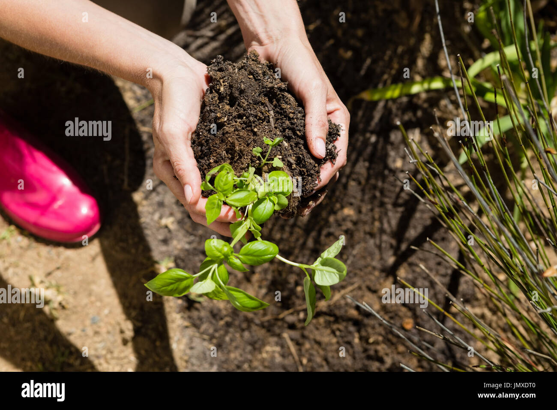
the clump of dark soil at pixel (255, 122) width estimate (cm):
10.6
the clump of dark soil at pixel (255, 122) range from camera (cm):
37.3
